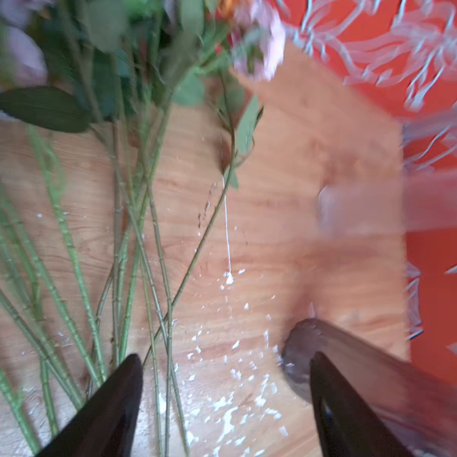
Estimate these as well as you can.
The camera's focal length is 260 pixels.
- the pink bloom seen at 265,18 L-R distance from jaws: right: 0.046 metres
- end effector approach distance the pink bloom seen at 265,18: 0.263 metres
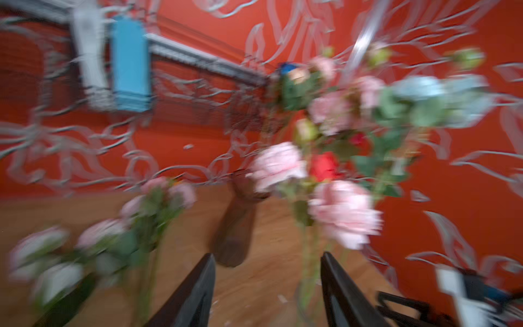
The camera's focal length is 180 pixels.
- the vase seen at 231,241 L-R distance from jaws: left: 0.075 metres
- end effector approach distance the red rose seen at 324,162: 0.200 metres
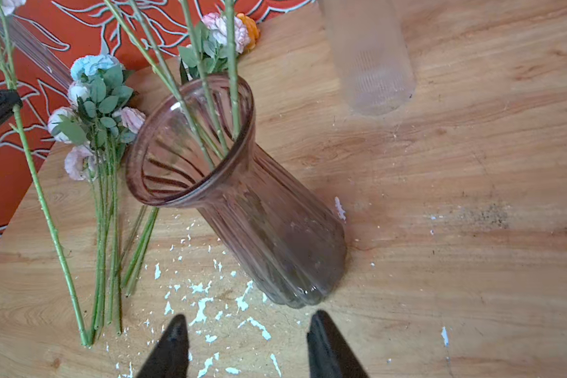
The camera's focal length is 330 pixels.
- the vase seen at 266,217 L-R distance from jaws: right: 0.014 metres
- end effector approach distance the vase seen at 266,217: 0.130 metres
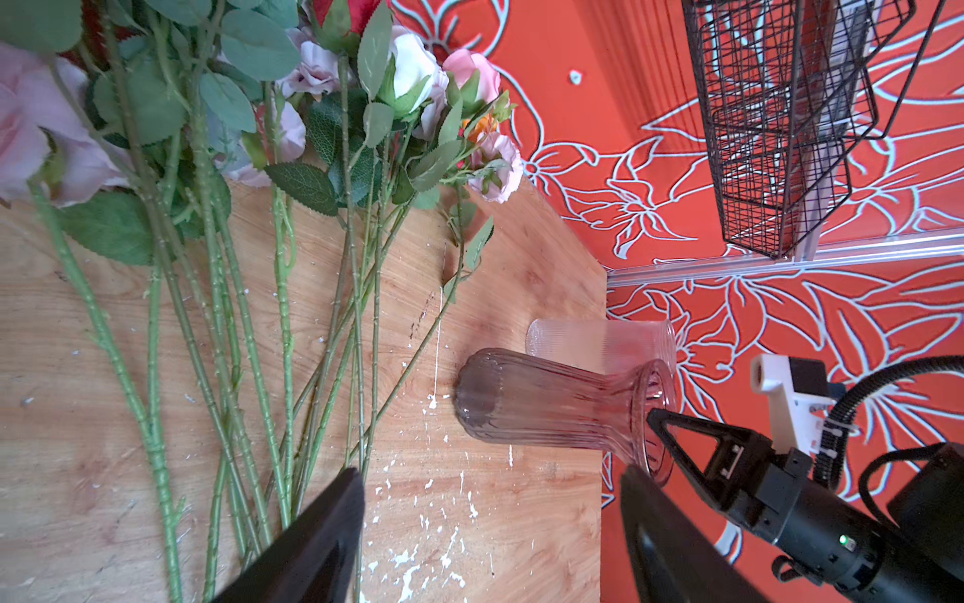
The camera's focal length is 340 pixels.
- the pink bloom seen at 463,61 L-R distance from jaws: left: 0.022 metres
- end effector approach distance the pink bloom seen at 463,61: 0.338 metres
